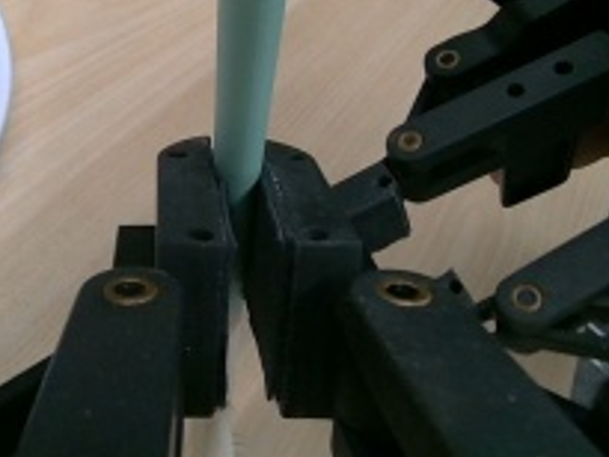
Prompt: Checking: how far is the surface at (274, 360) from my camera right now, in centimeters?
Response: In this image, the depth of the surface at (274, 360) is roughly 8.8 centimeters.

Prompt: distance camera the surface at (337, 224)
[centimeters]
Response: The surface at (337, 224) is at a depth of 8.7 centimeters.

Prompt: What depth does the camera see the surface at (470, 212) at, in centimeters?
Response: The surface at (470, 212) sits 30.2 centimeters from the camera.

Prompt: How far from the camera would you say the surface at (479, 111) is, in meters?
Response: The camera sees the surface at (479, 111) at a depth of 0.141 meters.

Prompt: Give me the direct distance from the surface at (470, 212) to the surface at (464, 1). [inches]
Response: The distance from the surface at (470, 212) to the surface at (464, 1) is 7.2 inches.

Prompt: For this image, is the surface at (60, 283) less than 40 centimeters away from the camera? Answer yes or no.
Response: yes

